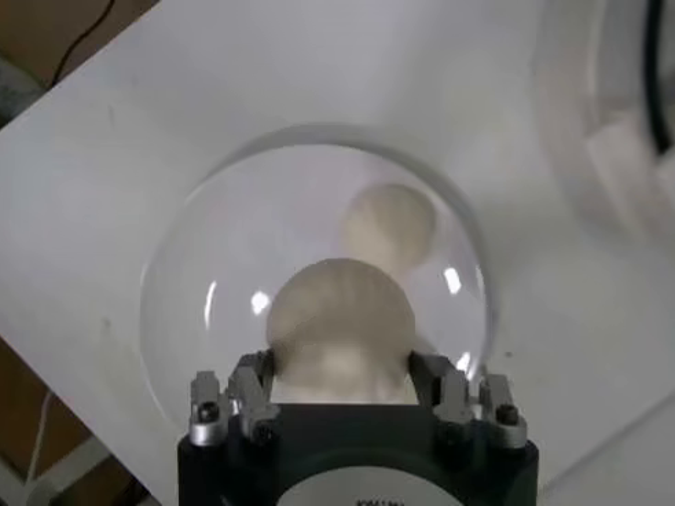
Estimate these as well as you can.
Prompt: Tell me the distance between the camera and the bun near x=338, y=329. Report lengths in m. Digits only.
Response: 0.218

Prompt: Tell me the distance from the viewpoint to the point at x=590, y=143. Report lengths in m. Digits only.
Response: 0.292

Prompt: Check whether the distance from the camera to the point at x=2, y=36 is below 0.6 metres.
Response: no

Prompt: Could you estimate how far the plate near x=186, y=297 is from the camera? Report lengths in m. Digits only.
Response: 0.409

